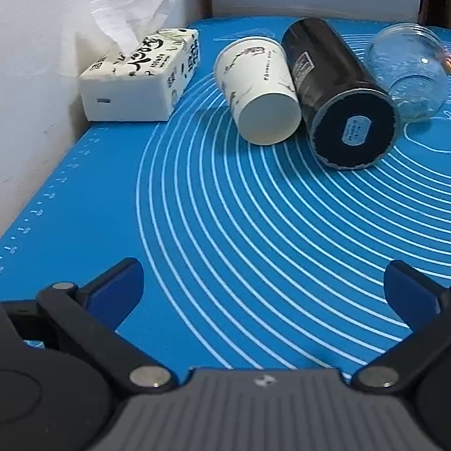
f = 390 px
### Work out how far the tissue box is from the camera's viewpoint. No need to be exact. Tell me briefly.
330mm from the camera.

### How much distance separates the camera from the white paper cup at pixel (251,71)? No need to be exact. Tell me briefly.
It's roughly 300mm from the lens.

### will need to grip the white paper cup at pixel (251,71), how wide is it
No need to be exact. Tell me briefly.
About 54mm, judging by the image.

